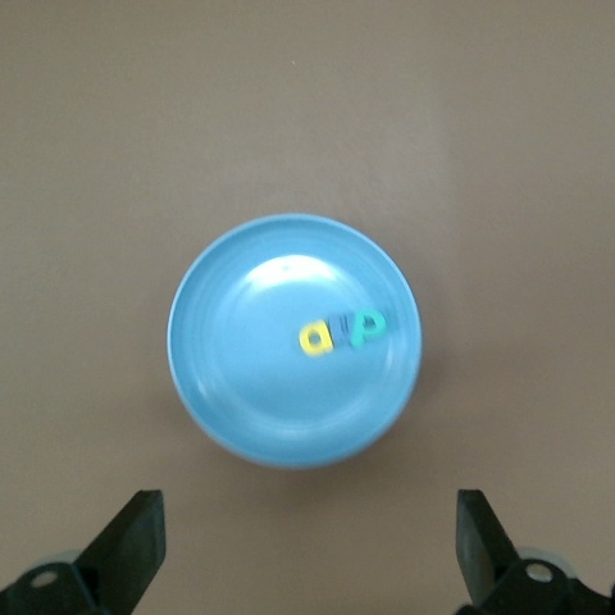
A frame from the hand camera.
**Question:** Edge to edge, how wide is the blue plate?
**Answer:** 19.7cm

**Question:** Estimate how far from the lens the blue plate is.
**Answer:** 40.6cm

